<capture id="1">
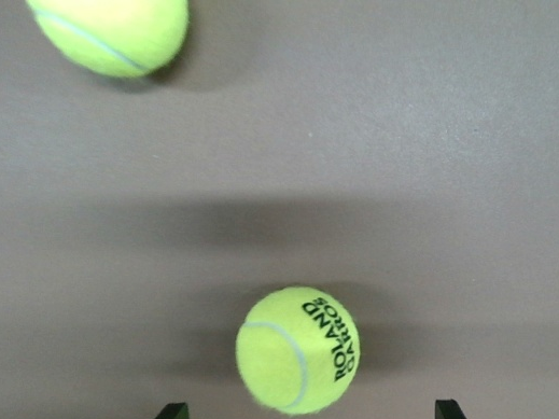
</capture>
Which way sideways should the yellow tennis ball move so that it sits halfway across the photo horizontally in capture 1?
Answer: Right.
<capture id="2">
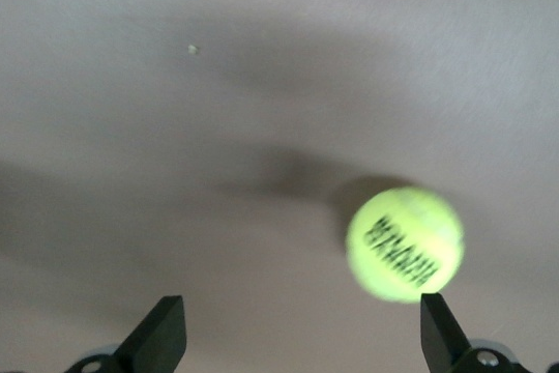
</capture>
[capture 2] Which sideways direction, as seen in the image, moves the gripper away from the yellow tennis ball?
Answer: Left.
